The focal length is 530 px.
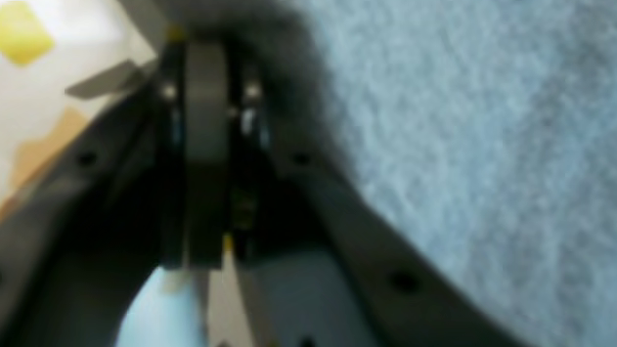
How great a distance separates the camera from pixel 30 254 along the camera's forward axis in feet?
0.210

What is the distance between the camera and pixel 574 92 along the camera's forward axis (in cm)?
17.0

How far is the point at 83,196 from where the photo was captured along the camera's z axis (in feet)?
0.246

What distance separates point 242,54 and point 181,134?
24 millimetres

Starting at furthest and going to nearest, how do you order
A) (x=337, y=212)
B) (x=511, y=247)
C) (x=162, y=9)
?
(x=511, y=247), (x=162, y=9), (x=337, y=212)

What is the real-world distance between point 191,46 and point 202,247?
0.126ft

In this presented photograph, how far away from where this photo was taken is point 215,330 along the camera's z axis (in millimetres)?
120

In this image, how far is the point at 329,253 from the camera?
0.244 feet

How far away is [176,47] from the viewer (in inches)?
3.99

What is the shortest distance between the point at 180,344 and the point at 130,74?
0.192 ft

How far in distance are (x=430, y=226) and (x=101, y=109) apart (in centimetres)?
8.6

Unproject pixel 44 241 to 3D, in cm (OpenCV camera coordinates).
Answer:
(-3.5, 0.9, 6.6)

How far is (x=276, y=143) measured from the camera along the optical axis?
0.093 meters

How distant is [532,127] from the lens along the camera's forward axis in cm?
16.3

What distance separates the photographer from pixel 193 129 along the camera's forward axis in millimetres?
90

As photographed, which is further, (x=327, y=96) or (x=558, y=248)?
(x=558, y=248)

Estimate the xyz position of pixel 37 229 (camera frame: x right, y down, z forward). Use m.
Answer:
(-0.037, 0.008, 0.068)

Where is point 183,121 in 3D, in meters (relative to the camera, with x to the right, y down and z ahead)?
(-0.022, -0.009, 0.091)

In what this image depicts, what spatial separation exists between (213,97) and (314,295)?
3.7 centimetres

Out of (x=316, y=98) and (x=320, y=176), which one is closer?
(x=320, y=176)

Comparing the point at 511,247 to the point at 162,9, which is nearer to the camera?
the point at 162,9

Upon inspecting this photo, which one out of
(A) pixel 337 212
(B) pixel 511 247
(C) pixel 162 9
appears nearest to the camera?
(A) pixel 337 212

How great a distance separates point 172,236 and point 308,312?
0.032 meters
